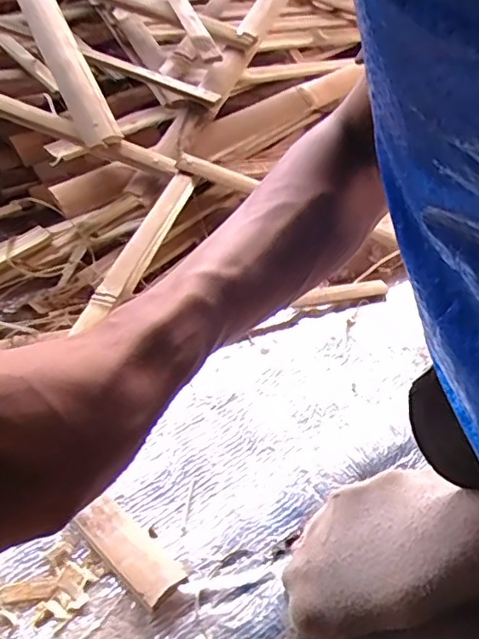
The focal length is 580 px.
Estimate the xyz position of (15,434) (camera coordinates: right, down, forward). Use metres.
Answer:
(-0.078, 0.040, 0.207)

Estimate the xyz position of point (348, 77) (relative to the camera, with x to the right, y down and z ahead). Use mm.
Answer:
(136, -300, 726)

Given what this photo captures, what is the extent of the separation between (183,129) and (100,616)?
441 millimetres

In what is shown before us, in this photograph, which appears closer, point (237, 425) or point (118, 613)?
point (118, 613)

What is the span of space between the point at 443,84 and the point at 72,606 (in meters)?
0.346

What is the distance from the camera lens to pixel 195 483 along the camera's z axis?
41.8 cm

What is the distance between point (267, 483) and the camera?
1.379 ft

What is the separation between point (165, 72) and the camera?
0.651 m

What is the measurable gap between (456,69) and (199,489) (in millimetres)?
328

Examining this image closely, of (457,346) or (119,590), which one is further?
(119,590)

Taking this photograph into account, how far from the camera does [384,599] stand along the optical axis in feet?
1.114

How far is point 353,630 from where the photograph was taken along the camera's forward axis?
0.338m

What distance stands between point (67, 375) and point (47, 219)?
0.507m

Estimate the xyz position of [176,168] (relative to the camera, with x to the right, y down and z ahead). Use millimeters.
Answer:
(-56, -134, 526)

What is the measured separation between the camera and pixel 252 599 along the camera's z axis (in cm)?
36.1

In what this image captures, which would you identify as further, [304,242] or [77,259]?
[77,259]

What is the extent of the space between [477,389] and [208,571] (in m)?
0.223

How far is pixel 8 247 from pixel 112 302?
22.8cm

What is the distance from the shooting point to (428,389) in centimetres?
34.8

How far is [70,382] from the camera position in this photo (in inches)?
8.68

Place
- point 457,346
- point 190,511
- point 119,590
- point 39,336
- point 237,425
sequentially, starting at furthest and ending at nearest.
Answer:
point 39,336 > point 237,425 > point 190,511 > point 119,590 > point 457,346

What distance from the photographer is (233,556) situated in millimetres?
379

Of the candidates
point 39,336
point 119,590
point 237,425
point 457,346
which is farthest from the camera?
point 39,336
